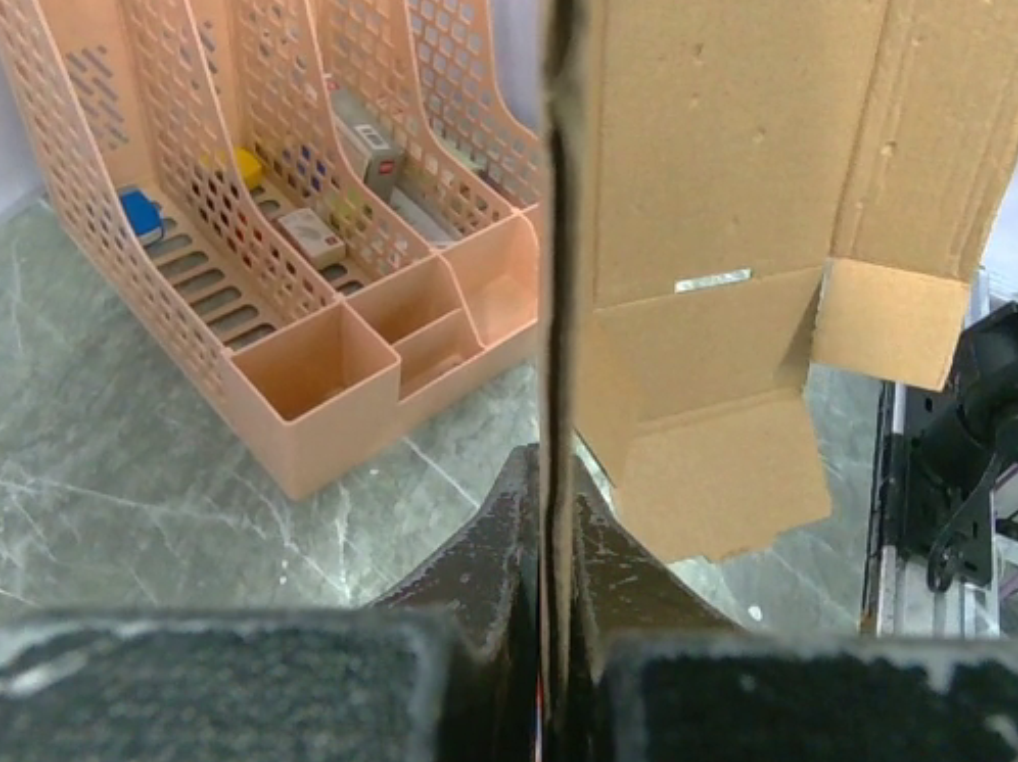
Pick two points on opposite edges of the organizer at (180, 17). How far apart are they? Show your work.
Actual size ≈ 35.5 cm
Edge pixels: (53, 206), (492, 67)
Apparent size = √((492 - 53)² + (206 - 67)²) = 460 px
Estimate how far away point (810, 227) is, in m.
0.261
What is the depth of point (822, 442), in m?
0.643
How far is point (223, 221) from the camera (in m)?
0.598
